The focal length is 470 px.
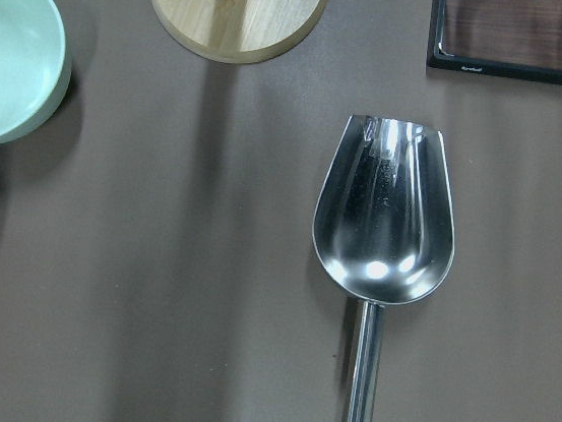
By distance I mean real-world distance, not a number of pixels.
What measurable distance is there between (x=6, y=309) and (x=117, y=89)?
188 millimetres

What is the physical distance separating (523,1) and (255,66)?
22.4 centimetres

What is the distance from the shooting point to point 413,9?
1.265 ft

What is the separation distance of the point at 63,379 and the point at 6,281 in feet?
0.282

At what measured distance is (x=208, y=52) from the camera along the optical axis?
371 millimetres

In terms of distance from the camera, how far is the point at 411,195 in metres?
0.343

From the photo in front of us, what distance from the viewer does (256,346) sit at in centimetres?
35.1

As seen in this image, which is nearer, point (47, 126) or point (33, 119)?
point (33, 119)

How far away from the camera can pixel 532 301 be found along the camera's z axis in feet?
1.175

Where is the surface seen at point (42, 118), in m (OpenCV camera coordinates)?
(-0.171, -0.066, 0.331)

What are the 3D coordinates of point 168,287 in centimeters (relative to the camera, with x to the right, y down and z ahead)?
(-8.5, 5.8, 35.5)

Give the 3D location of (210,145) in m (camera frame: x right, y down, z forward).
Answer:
(-0.055, -0.051, 0.368)

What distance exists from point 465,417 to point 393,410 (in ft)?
0.172

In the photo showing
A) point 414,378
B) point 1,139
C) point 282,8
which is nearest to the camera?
point 1,139

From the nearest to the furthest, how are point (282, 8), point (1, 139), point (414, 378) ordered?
point (1, 139), point (414, 378), point (282, 8)

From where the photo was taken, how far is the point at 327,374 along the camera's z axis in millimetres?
349

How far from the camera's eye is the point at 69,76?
1.110ft

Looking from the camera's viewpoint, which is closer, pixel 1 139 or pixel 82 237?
pixel 1 139

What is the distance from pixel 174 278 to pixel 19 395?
0.459 ft

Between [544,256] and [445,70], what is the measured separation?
16.3 cm

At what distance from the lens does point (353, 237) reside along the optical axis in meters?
0.337

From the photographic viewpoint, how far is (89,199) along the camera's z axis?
1.184 feet

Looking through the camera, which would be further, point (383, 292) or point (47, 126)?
point (47, 126)
